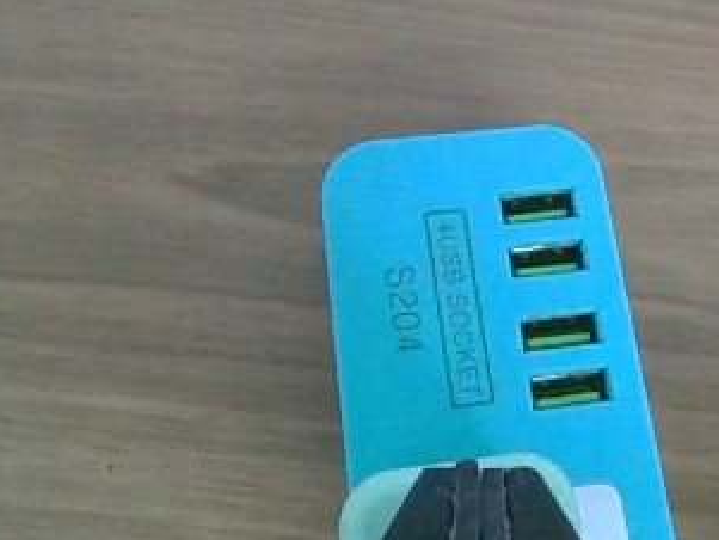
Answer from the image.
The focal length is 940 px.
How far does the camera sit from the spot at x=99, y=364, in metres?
Roughly 0.183m from the viewpoint.
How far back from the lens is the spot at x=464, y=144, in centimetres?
Looks like 16.1cm.
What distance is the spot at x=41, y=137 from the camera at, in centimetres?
Its depth is about 19.6cm.
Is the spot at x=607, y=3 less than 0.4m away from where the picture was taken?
Yep
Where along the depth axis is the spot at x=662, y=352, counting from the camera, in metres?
0.180m.
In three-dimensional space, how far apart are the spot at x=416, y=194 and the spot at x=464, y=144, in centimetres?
1.3cm or so.
